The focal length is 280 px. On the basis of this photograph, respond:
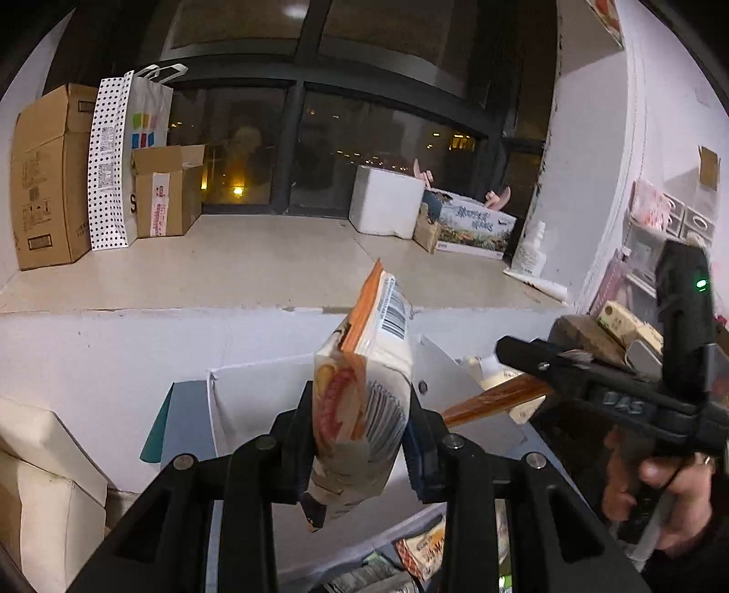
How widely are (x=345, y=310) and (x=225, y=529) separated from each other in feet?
1.163

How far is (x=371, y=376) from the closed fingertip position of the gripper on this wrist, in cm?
5.4

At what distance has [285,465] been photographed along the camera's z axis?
0.072m

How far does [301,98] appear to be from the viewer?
0.608 meters

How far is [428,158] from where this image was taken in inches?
32.77

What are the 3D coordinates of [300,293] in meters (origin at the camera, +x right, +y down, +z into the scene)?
(-0.085, -0.034, 0.403)

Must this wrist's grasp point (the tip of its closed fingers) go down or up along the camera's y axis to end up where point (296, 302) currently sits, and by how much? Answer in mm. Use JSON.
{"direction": "up", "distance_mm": 54}

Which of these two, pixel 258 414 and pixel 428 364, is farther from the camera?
pixel 428 364

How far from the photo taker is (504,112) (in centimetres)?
73.1

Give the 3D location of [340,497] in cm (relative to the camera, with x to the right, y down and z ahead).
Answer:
(-0.8, 7.4, 9.8)

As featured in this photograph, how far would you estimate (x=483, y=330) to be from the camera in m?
0.511

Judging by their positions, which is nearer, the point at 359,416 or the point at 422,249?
the point at 359,416

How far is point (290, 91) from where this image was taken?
58.6 cm

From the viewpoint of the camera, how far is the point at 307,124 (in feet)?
2.216

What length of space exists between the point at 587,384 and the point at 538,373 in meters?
0.039

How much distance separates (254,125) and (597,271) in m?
1.049

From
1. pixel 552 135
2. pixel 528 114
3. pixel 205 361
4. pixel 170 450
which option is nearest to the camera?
pixel 170 450

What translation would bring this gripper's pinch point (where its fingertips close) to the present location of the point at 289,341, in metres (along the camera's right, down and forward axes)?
(-0.098, 0.001, 0.254)

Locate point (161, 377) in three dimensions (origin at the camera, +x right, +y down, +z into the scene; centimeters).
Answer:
(-30.6, 9.5, 34.7)

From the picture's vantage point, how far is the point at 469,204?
0.683 meters

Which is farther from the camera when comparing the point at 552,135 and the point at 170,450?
the point at 552,135

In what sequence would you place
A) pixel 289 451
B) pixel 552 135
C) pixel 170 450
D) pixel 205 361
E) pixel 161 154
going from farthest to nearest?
pixel 552 135
pixel 161 154
pixel 205 361
pixel 170 450
pixel 289 451

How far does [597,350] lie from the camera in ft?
1.550

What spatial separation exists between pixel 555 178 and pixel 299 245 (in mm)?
761

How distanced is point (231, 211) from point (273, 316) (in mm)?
548

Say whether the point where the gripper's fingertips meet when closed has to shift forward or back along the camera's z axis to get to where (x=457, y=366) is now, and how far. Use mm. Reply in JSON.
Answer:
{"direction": "forward", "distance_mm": 204}

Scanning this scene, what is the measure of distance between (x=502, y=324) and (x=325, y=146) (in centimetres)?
69.1
